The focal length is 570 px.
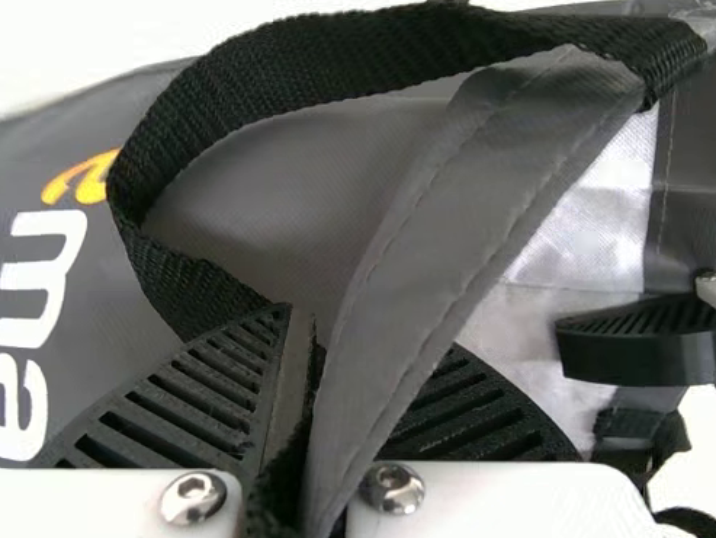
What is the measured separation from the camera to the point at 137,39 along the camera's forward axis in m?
0.345

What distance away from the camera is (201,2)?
33.7 cm

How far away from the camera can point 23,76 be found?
33.6 cm

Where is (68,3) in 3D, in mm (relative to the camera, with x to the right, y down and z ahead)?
(-156, -143, 306)

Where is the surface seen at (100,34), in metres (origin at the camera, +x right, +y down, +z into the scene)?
(-0.150, -0.137, 0.330)

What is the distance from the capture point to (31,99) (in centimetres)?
35.2

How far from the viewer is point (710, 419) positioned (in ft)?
1.499

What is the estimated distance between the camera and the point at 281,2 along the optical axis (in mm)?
362

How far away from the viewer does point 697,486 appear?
0.429 meters

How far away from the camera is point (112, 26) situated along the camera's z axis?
32.9 centimetres
